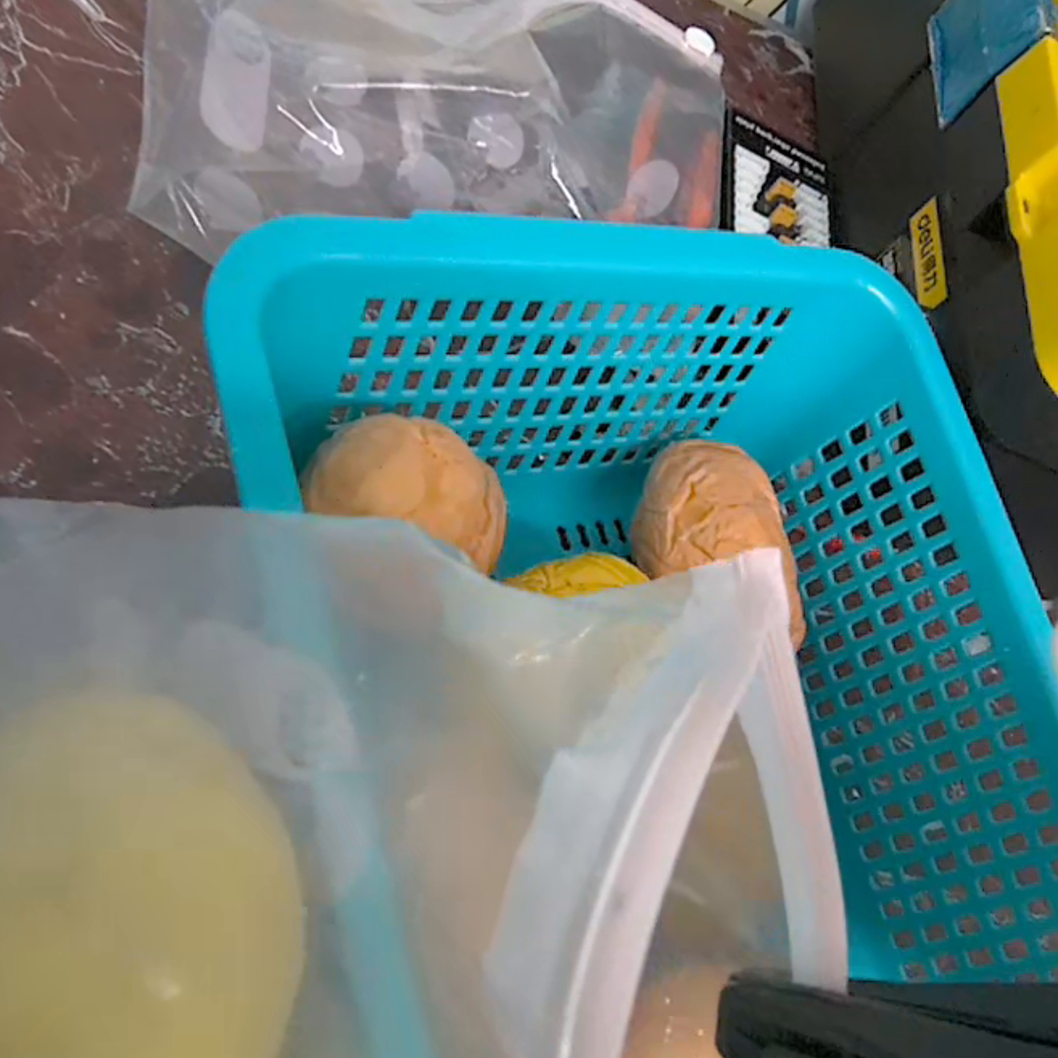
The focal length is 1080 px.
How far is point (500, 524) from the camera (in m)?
0.33
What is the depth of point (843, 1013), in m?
0.20
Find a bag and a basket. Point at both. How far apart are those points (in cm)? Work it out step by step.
Bag: at (385, 65), depth ≈ 45.4 cm
Basket: at (578, 340), depth ≈ 35.6 cm
Offset across the image ≈ 15.2 cm
Depth offset = 45.4 - 35.6 = 9.8 cm
Straight-line distance = sqrt(offset across the image^2 + depth offset^2) = sqrt(15.2^2 + 9.8^2) = 18.1 cm
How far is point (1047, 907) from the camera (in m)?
0.37
